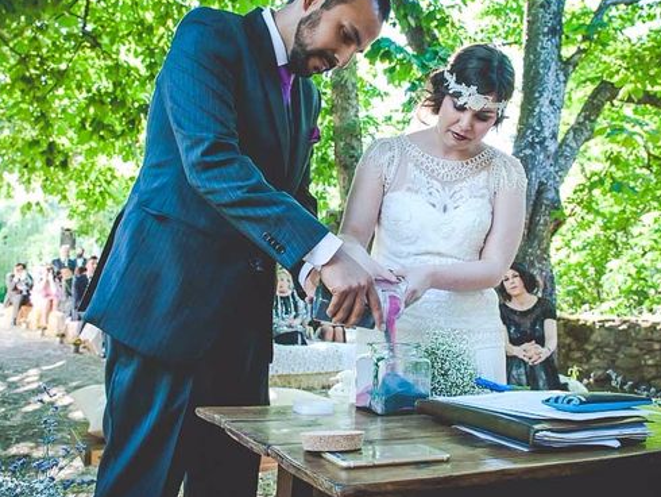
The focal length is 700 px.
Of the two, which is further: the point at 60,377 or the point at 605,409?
the point at 60,377

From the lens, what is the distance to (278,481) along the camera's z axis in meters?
1.74

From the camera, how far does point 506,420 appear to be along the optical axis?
1.42 metres

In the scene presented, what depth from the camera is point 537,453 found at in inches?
53.7

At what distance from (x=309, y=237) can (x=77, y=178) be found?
9.83 meters

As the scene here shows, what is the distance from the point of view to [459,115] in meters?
2.60

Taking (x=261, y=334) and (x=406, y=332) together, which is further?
(x=406, y=332)

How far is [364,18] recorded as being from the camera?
1877 millimetres

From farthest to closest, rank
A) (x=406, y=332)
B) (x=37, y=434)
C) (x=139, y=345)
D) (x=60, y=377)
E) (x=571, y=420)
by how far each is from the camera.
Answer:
1. (x=60, y=377)
2. (x=37, y=434)
3. (x=406, y=332)
4. (x=139, y=345)
5. (x=571, y=420)

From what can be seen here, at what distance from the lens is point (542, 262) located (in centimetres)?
704

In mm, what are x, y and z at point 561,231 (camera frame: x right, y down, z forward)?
(4605, -341, 14072)

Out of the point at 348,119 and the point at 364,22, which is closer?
the point at 364,22

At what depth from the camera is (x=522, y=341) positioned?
547 cm

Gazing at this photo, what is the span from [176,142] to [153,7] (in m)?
5.54

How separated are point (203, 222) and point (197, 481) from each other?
0.76 m

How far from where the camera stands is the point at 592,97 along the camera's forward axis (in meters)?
9.13

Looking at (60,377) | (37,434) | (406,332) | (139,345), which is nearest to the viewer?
(139,345)

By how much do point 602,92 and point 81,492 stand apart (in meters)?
7.78

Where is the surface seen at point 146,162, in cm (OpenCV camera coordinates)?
(-48, -23, 182)

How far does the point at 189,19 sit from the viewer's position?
1843 mm

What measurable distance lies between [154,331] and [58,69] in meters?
5.64

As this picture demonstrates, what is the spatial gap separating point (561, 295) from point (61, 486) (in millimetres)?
12884

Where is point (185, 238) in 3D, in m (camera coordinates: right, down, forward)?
(-0.36, -0.02, 1.71)
